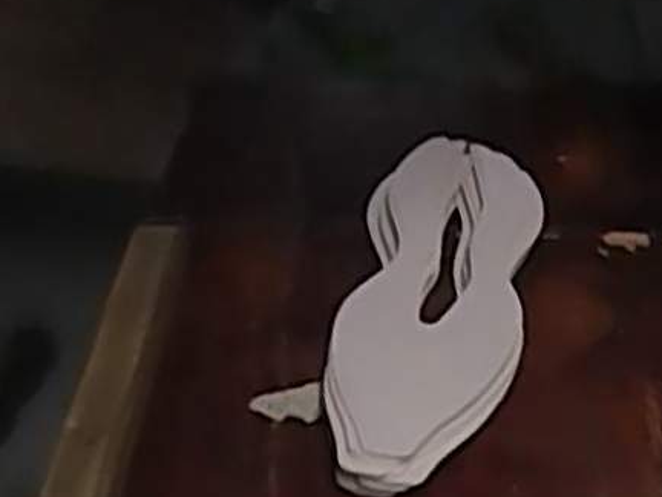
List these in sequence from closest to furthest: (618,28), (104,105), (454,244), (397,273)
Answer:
(397,273), (454,244), (618,28), (104,105)

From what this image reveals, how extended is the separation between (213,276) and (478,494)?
216 millimetres

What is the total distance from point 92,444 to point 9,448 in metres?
0.875

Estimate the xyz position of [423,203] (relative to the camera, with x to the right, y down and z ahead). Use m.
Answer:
(0.059, -0.028, 0.730)

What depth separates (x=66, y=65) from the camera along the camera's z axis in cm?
138.2

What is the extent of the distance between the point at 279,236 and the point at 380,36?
57.6 cm

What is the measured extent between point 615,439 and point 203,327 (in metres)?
0.235

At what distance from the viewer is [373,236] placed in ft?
2.303

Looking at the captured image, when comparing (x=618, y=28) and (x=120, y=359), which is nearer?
(x=120, y=359)

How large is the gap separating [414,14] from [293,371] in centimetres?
66.1

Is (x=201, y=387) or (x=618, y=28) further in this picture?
(x=618, y=28)

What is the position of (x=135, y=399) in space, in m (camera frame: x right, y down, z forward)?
(-0.099, 0.077, 0.595)

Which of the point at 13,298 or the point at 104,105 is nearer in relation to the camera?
the point at 104,105

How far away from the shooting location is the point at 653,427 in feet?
1.960

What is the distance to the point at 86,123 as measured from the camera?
4.510 ft

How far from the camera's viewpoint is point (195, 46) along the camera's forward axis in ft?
4.495

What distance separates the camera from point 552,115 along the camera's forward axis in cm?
107.9

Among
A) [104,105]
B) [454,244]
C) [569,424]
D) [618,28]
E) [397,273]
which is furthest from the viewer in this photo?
[104,105]

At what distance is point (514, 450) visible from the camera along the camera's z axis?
0.584m

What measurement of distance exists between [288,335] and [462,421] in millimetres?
129

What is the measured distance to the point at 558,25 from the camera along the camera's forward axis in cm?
101.2

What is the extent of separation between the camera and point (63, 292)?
161.0 centimetres

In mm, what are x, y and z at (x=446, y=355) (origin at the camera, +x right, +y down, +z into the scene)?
(62, 57, 614)
